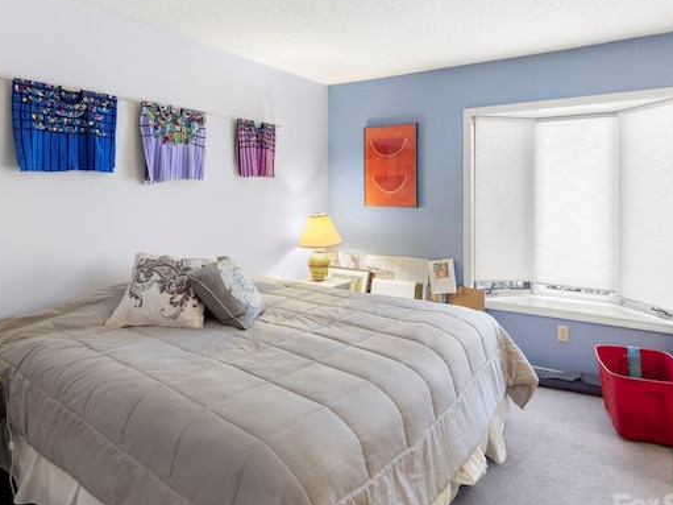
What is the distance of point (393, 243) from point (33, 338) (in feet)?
9.62

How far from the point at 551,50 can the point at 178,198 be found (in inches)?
113

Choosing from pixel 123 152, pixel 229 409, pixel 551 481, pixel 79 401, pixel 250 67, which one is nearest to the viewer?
pixel 229 409

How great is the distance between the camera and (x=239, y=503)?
3.96 feet

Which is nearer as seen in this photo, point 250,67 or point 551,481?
point 551,481

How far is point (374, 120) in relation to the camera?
441 cm

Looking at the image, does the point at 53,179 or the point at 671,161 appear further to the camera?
the point at 671,161

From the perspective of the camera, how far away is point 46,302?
2629mm

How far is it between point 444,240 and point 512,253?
1.85 feet

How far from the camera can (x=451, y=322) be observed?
2.42 meters

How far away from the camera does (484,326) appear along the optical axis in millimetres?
2526

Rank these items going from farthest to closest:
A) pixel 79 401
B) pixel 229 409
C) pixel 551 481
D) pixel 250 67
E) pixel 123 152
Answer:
1. pixel 250 67
2. pixel 123 152
3. pixel 551 481
4. pixel 79 401
5. pixel 229 409

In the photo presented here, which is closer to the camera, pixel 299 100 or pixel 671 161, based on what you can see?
pixel 671 161

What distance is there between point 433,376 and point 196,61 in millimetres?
2733

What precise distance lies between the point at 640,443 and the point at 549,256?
1660 millimetres

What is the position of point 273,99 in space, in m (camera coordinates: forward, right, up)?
(4.06, -0.53, 1.29)

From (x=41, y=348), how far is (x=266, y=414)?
127 centimetres

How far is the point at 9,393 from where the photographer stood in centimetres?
203

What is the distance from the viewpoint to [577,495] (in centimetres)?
223

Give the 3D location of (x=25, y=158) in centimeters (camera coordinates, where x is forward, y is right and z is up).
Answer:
(243, -158, 48)

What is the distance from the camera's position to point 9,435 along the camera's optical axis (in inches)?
82.1

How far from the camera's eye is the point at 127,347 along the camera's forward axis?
6.76ft

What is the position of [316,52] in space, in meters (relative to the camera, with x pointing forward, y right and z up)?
(3.62, -0.15, 1.50)
